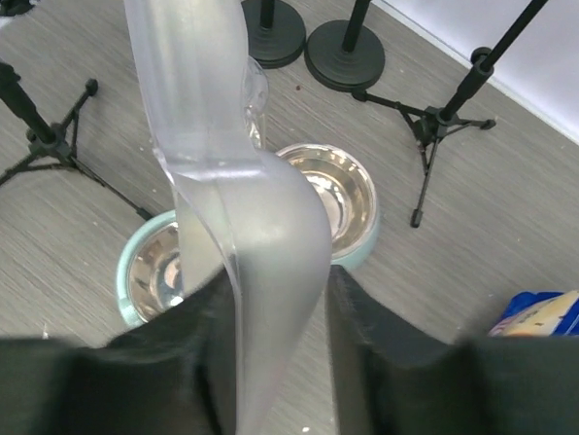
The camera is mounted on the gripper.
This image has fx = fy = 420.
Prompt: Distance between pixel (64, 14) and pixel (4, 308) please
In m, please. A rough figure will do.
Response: ~0.38 m

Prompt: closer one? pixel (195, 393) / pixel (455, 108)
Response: pixel (195, 393)

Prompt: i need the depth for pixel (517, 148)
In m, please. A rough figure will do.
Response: ~0.56 m

